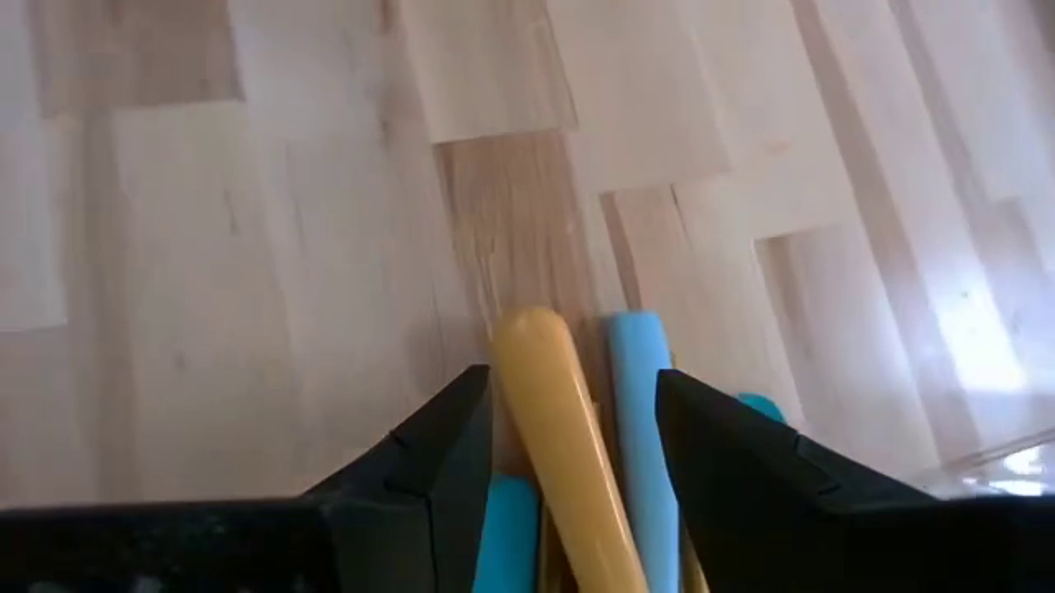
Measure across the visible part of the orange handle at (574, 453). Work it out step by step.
Real span: about 1.7 cm
Edge pixels: (534, 466), (603, 444)
Span in the image = sqrt((603 - 534)^2 + (466 - 444)^2) = 72 px
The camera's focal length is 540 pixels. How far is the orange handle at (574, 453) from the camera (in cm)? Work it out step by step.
Depth = focal length * real span / span in the image = 540 * 1.7 / 72 = 12.8 cm
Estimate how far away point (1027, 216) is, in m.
0.192
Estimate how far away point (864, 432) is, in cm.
16.1
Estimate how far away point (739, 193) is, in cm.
16.4
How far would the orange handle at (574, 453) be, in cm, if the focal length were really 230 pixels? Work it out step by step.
Depth = focal length * real span / span in the image = 230 * 1.7 / 72 = 5.4 cm
